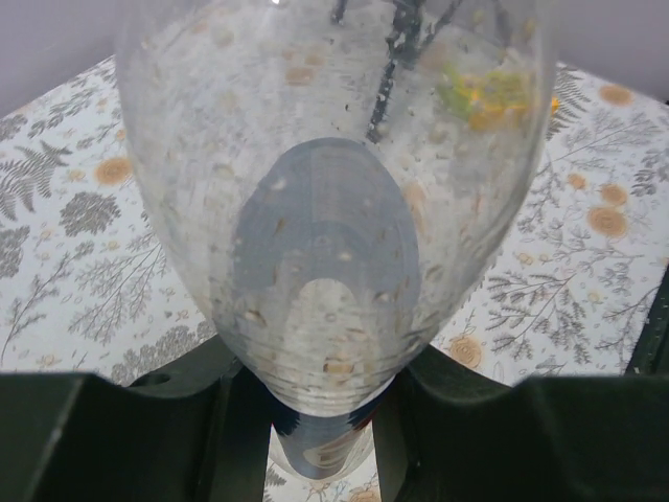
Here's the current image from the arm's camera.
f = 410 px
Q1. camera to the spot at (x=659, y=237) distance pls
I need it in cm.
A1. 41.0

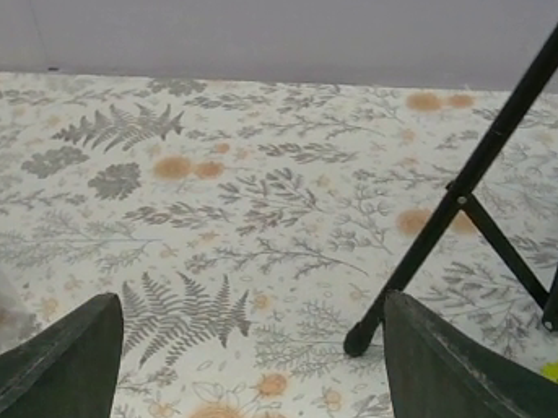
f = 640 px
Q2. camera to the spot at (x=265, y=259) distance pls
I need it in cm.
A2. 56.3

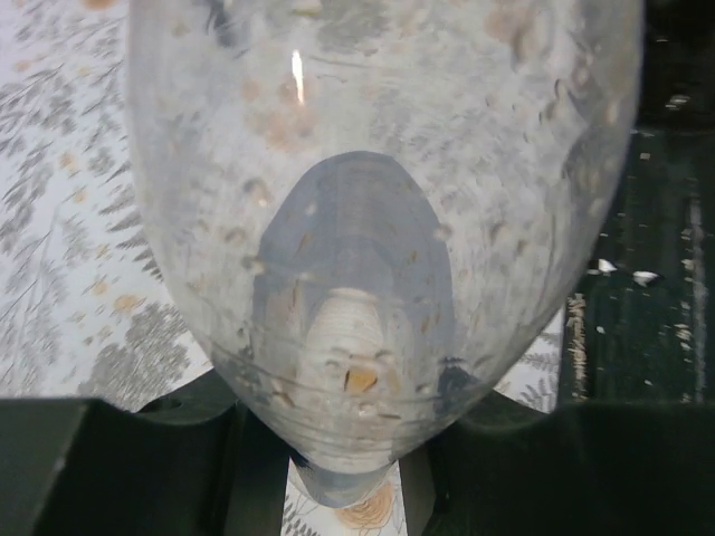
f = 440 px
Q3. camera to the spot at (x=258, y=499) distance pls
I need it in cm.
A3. 8.7

